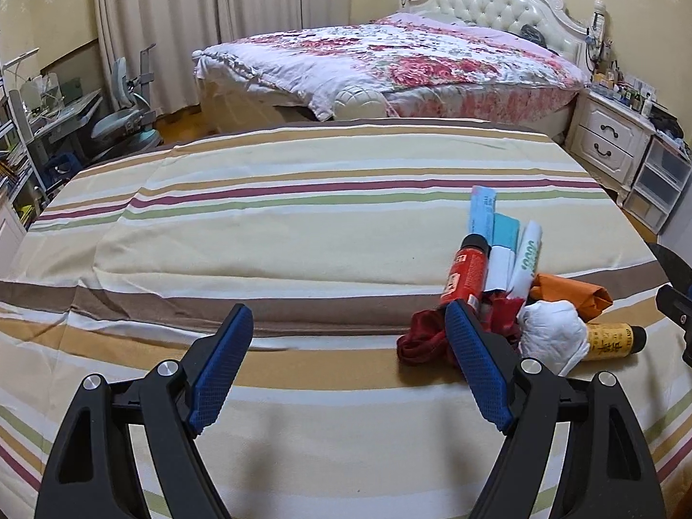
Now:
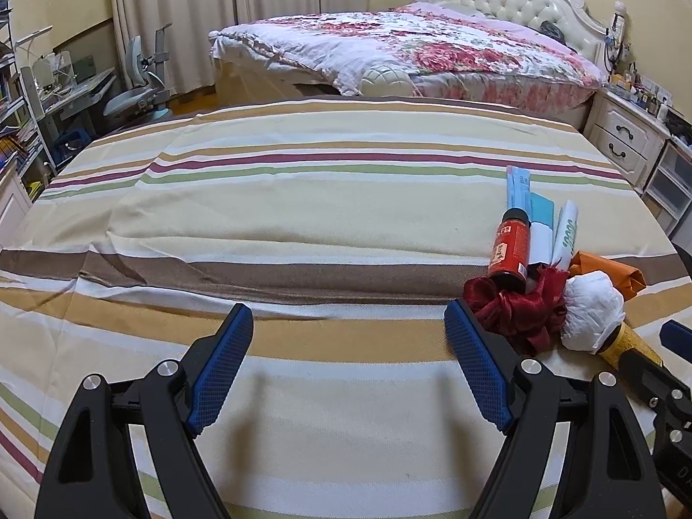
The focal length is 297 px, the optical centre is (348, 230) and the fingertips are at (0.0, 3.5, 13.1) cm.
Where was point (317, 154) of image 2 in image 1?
[283, 187]
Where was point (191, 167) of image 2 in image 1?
[168, 203]
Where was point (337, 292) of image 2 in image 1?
[295, 325]
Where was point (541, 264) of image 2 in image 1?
[496, 291]
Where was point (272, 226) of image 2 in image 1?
[239, 261]
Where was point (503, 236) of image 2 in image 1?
[458, 265]
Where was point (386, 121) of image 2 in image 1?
[351, 148]
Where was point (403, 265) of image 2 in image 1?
[358, 297]
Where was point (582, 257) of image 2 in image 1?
[542, 279]
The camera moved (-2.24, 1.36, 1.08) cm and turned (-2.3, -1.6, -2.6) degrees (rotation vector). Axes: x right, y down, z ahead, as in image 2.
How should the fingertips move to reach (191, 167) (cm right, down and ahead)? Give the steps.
Same point in image 1: (168, 203)
Lens distortion: too large to triangulate
Depth ≈ 24.5 cm
Right of the camera ≈ -14.7 cm
Down from the camera ≈ -5.8 cm
Offset = (right, down, depth) - fingertips = (-14.7, -5.8, 24.5) - (0.0, 3.5, 13.1) = (-14.7, -9.3, 11.4) cm
Between the fingers? no
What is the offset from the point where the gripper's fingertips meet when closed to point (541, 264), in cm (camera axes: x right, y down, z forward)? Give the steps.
Same point in image 1: (496, 291)
Lens distortion: too large to triangulate
Depth ≈ 14.9 cm
Right of the camera ≈ 11.5 cm
Down from the camera ≈ 2.1 cm
Offset = (right, down, depth) - fingertips = (11.5, 2.1, 14.9) - (0.0, 3.5, 13.1) = (11.5, -1.4, 1.8) cm
Between the fingers? no
